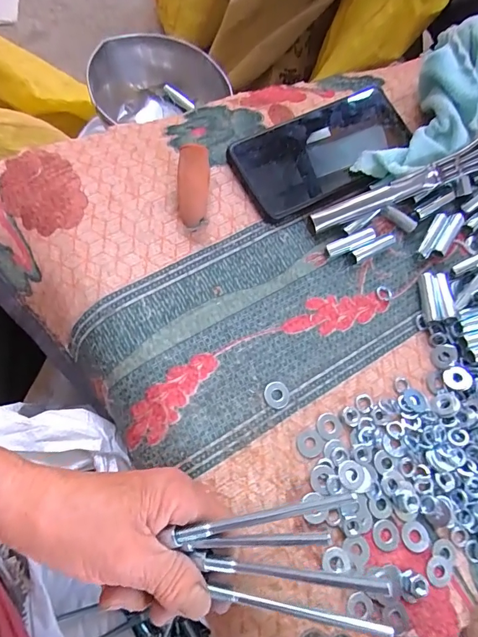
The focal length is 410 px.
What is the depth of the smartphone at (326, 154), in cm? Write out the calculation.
Edges: (244, 190), (403, 122)
Actual span across the view ≈ 14.6 cm
Apparent span = √((403 - 244)² + (190 - 122)²) = 173 px
Depth = focal length × actual span / apparent span = 410 × 14.6 / 173 = 34.6 cm
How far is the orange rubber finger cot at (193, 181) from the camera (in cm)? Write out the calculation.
Edges: (193, 144), (193, 229)
Actual span across the view ≈ 6.7 cm
Apparent span = 229 - 144 = 85 px
Depth = focal length × actual span / apparent span = 410 × 6.7 / 85 = 32.3 cm
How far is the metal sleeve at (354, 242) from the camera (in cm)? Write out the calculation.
Edges: (326, 253), (375, 233)
Actual span across the view ≈ 4.3 cm
Apparent span = √((375 - 326)² + (253 - 233)²) = 53 px
Depth = focal length × actual span / apparent span = 410 × 4.3 / 53 = 33.3 cm
